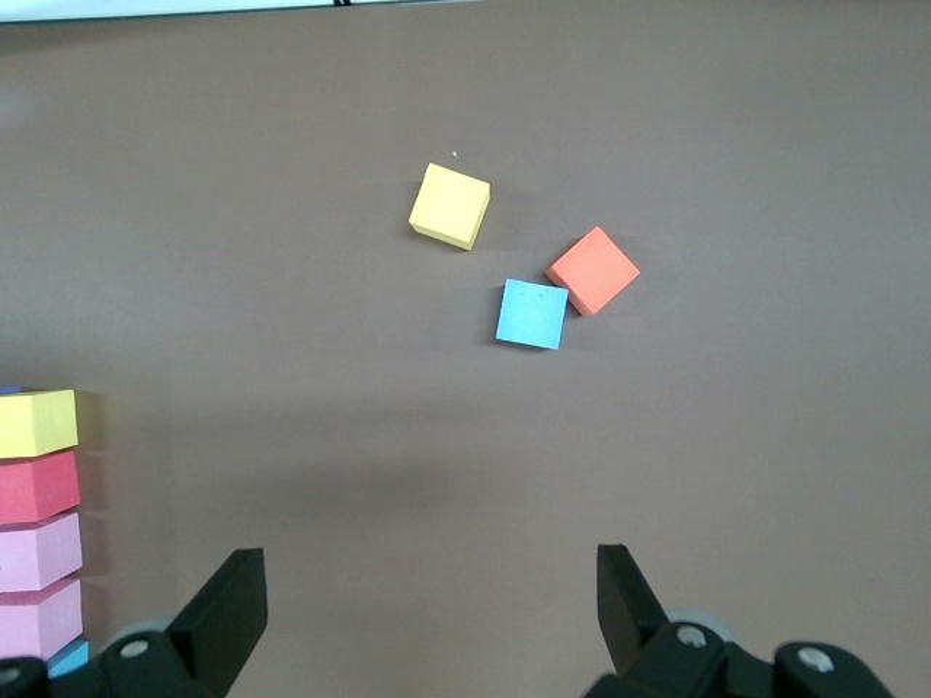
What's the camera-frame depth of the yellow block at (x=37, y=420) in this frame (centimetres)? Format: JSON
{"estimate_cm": 57.2}
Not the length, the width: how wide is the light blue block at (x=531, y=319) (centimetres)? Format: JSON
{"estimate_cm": 6.1}
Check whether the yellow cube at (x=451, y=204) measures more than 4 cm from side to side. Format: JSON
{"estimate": true}
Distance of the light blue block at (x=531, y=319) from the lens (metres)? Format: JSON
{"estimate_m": 0.543}
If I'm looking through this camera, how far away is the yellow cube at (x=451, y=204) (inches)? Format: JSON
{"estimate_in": 21.3}
